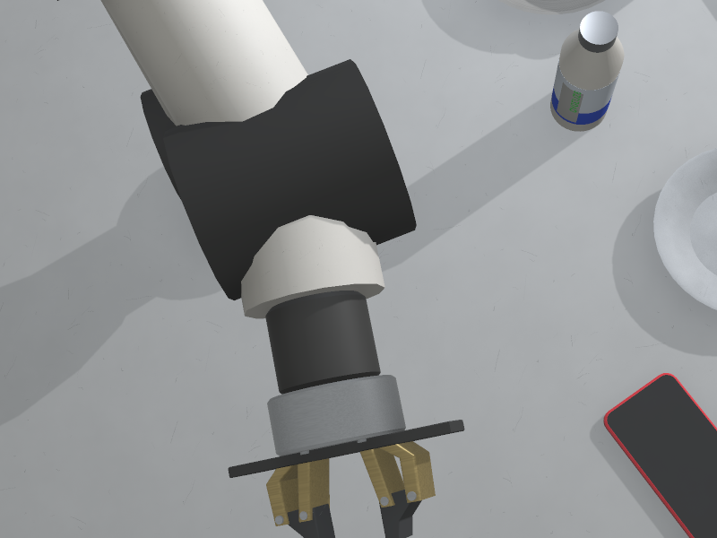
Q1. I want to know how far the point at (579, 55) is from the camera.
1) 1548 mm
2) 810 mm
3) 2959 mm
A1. 2

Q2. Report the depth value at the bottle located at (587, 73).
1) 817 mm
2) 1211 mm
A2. 1

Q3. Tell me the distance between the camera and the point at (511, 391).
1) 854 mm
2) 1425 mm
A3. 1

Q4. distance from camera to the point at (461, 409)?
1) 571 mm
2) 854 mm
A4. 2

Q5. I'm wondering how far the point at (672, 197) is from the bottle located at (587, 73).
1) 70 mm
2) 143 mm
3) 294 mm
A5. 2

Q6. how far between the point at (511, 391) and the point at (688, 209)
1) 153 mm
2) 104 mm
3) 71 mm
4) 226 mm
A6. 4

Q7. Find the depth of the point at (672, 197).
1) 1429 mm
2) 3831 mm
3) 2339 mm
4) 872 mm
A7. 4

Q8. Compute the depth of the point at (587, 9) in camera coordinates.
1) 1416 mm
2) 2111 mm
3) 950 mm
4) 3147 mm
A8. 3

